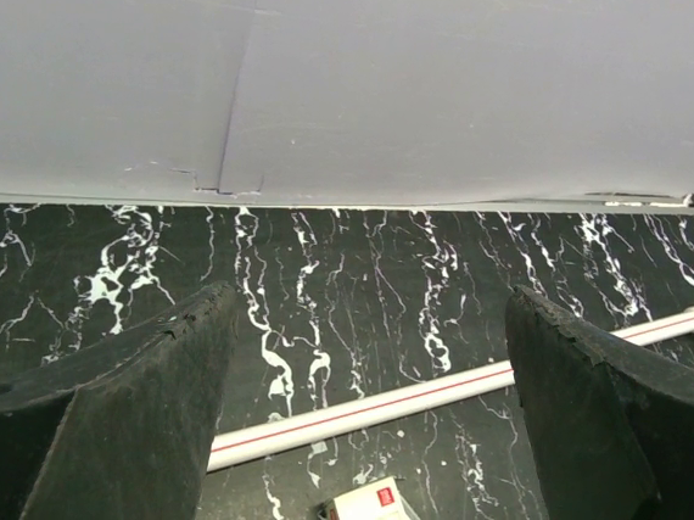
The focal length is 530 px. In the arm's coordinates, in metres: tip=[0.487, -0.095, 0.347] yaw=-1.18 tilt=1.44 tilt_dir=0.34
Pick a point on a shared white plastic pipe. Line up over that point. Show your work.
Shared white plastic pipe: at (241, 446)
Going straight down, the gripper lands at: (231, 462)
Error right in the picture: about 0.006 m
Error up in the picture: about 0.010 m
Picture right, in the arm's axes = (cos(yaw), sin(yaw)) = (cos(-1.18), sin(-1.18)) = (0.381, -0.925)
Picture up, in the arm's axes = (-sin(yaw), cos(yaw)) = (0.925, 0.381)
Move = error right * picture right + error up * picture up = 0.006 * (0.381, -0.925) + 0.010 * (0.925, 0.381) = (0.012, -0.002) m
New position = tip + move = (0.487, -0.095) + (0.012, -0.002) = (0.499, -0.097) m
Length of the move = sqrt(0.012^2 + (-0.002)^2) = 0.012 m
Already lined up (within 0.02 m)? 0.012 < 0.02, so yes
